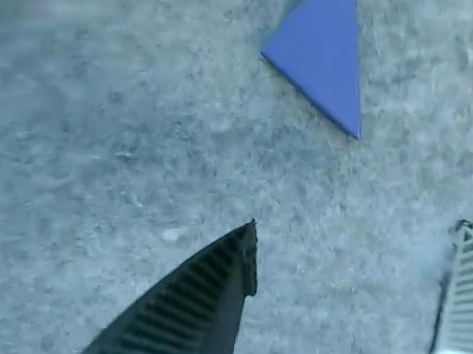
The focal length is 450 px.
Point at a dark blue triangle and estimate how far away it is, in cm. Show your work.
Position in the image: (322, 46)
Opposite edges: (262, 46), (358, 44)
Size in the image = √((358 − 262)² + (46 − 44)²) = 96 px
Actual size ≈ 3.4 cm
Depth = focal length × actual size ÷ size in the image = 450 × 3.4 ÷ 96 = 15.9 cm
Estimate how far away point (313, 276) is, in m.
0.178
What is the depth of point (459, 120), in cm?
16.1
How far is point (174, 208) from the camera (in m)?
0.180
